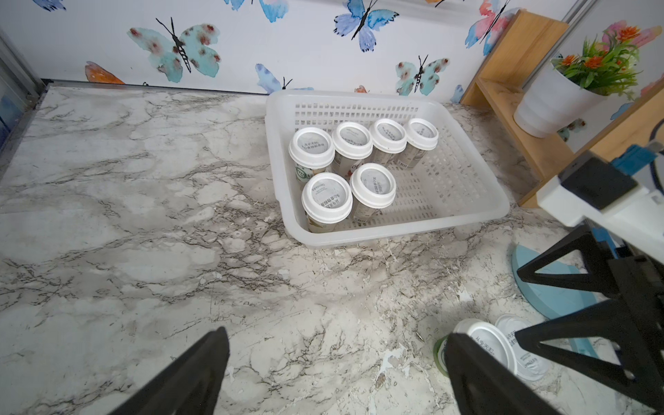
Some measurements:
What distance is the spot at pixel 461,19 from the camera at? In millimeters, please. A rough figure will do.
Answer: 535
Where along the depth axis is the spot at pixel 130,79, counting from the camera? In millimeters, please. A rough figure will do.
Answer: 468
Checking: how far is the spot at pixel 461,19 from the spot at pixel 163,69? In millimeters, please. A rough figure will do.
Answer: 660
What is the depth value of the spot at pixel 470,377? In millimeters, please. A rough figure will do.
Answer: 79
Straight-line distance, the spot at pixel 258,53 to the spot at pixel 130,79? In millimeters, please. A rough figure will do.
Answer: 261
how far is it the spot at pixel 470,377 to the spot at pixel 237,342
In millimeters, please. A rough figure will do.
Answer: 276
